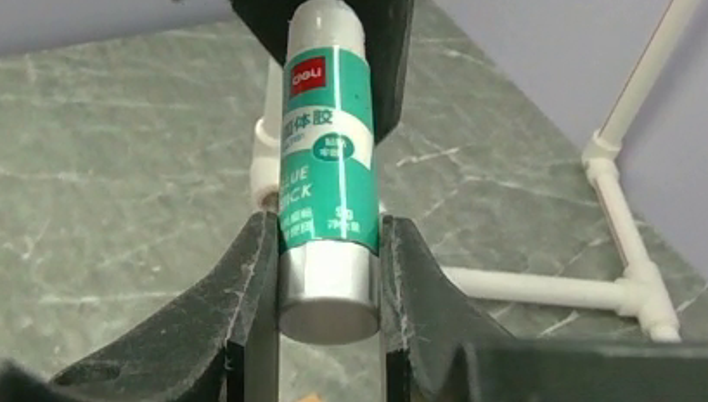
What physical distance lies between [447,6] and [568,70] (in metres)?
0.228

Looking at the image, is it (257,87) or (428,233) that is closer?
(428,233)

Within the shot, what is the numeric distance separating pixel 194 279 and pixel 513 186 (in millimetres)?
352

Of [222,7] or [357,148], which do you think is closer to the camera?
[357,148]

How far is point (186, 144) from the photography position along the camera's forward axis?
0.749 meters

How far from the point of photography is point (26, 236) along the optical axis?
64.5 cm

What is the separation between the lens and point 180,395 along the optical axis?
2.69 inches

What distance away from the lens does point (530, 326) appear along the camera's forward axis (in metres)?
0.684

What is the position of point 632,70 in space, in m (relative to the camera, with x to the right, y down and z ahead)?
(0.293, -0.138, 0.775)

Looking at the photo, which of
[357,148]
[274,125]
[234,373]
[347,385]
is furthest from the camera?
[347,385]

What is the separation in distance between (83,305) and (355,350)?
22.2 cm

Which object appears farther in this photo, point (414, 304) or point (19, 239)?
point (19, 239)

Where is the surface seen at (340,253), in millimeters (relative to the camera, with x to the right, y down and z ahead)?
(-2, 9, 132)

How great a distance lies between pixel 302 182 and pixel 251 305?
4.0 cm

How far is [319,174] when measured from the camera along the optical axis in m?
0.142

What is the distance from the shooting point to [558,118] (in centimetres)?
88.6

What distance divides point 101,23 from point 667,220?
25.88 inches

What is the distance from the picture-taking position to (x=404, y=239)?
4.97 inches

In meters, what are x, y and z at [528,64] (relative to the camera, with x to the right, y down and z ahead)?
(0.214, -0.167, 0.907)

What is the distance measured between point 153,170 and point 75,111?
109 mm

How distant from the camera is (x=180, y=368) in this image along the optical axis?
0.077 m

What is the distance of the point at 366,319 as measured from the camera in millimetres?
132

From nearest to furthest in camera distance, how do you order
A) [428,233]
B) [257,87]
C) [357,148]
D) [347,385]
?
[357,148]
[347,385]
[428,233]
[257,87]
